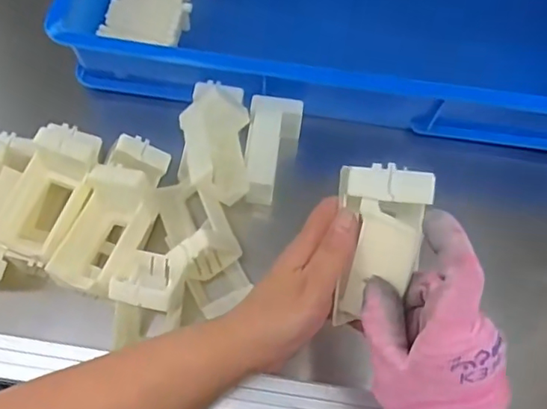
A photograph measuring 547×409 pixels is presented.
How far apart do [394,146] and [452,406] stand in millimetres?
393

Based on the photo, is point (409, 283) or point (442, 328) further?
point (409, 283)

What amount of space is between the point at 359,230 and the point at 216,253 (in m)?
0.204

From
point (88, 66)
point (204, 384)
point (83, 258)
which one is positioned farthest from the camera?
point (88, 66)

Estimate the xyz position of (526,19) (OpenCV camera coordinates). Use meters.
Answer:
(0.317, -0.232, 0.698)

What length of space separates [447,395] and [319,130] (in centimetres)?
39.0

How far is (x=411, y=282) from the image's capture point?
32.3 centimetres

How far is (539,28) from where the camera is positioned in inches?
27.41

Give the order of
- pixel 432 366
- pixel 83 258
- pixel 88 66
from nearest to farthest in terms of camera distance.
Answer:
1. pixel 432 366
2. pixel 83 258
3. pixel 88 66

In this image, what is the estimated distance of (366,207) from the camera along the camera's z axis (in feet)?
1.065

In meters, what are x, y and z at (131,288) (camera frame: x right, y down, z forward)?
(-0.108, 0.064, 0.423)

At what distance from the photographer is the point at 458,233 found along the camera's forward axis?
0.290 metres

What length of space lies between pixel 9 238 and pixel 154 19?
286 millimetres

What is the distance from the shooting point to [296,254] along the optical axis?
13.23 inches

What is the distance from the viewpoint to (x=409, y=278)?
32.3cm

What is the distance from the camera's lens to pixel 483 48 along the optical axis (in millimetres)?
719

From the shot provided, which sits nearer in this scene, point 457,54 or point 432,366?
point 432,366

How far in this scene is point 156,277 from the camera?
1.542 ft

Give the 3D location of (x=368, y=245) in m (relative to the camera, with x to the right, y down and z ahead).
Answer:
(0.057, 0.024, 0.331)

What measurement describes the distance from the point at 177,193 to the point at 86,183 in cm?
9.3

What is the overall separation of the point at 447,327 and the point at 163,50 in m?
0.445

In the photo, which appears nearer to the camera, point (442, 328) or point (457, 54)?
point (442, 328)

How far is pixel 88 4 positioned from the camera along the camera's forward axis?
23.23 inches
